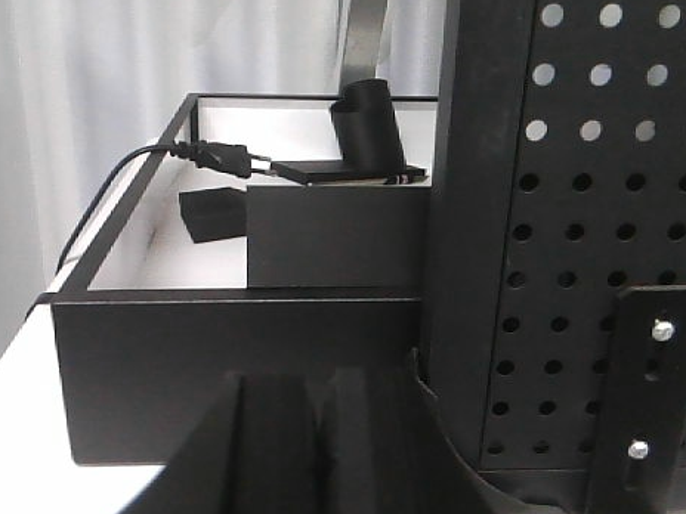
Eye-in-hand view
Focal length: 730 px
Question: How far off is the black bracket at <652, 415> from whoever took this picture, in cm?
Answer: Maybe 25.0 centimeters.

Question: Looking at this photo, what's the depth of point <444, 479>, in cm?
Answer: It's about 8.3 centimeters away.

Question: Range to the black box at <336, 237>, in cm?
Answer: Maybe 27.7 centimeters.

